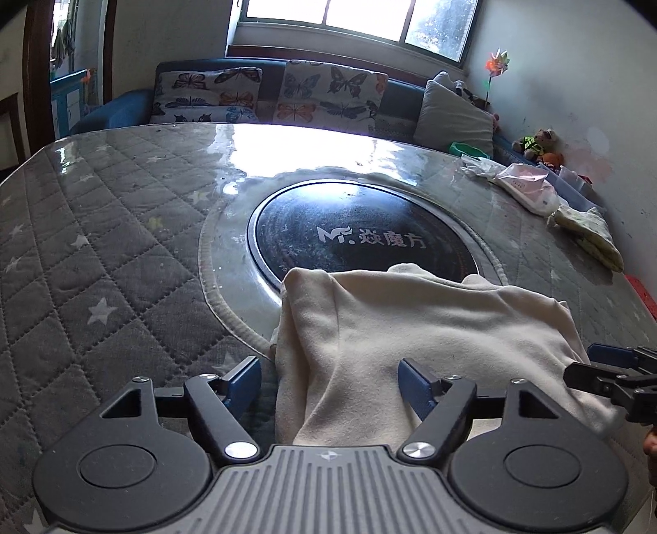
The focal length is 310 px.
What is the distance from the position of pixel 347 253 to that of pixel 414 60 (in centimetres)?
272.8

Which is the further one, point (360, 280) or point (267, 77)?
point (267, 77)

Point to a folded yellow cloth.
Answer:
[591,234]

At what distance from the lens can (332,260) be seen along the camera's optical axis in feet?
0.846

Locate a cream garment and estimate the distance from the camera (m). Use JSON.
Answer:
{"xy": [431, 325], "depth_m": 0.191}

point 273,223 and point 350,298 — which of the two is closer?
point 350,298

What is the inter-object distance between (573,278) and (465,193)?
0.216m

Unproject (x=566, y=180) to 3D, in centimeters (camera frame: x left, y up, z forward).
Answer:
(-130.0, 59.9, 123.3)

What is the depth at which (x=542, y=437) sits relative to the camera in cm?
5.2

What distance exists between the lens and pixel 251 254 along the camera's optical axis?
0.800ft

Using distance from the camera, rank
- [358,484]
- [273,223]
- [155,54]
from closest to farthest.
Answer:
[358,484], [273,223], [155,54]

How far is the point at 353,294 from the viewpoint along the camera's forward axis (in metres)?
0.202

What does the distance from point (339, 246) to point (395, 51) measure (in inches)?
104.30

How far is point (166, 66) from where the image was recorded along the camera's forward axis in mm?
1231

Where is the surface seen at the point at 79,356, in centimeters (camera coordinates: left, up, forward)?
(15.9, -4.3, 14.1)

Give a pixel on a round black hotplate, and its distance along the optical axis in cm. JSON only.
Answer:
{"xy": [361, 234], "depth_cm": 29.4}

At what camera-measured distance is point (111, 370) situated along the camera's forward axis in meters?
0.142

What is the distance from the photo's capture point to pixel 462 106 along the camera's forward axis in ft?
5.434

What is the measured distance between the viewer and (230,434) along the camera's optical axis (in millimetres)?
65

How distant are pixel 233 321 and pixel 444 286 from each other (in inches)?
6.00
